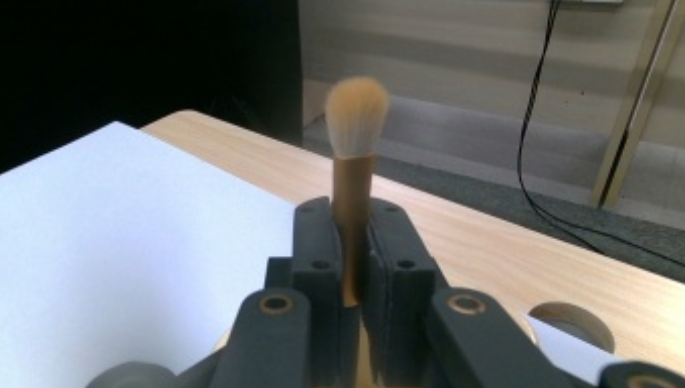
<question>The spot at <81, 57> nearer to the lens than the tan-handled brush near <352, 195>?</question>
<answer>no</answer>
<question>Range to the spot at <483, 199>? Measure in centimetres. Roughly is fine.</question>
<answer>about 152 cm</answer>
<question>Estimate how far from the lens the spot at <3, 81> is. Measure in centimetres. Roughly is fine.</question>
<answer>about 99 cm</answer>
